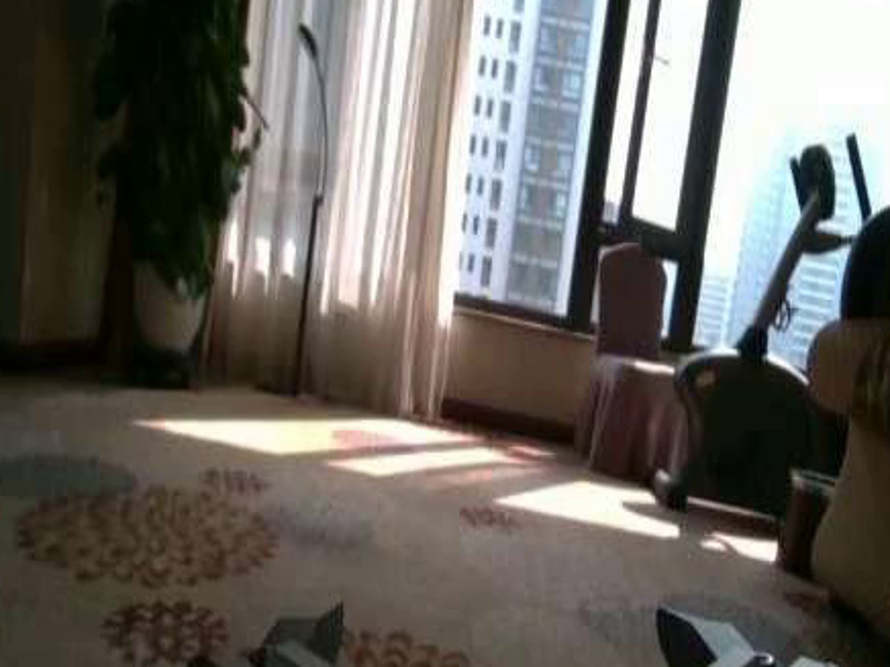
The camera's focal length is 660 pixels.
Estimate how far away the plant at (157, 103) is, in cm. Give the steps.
Real size ≈ 65.0 cm
Edge pixels: (94, 110), (248, 94)
Size in the image = √((248 − 94)² + (110 − 94)²) = 155 px
Distance from the camera = focal length × real size ÷ size in the image = 660 × 65.0 ÷ 155 = 276.8 cm
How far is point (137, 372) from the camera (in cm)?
305.9
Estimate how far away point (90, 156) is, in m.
3.086
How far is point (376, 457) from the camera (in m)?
2.587
